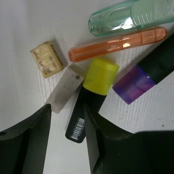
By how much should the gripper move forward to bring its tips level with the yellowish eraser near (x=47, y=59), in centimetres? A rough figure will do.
Approx. 3 centimetres

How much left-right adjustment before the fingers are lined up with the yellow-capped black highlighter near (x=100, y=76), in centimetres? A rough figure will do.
Right by 3 centimetres

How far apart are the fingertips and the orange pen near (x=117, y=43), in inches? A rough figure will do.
Approx. 3 inches

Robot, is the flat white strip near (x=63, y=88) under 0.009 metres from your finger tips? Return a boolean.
False

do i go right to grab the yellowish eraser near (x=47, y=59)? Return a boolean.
False

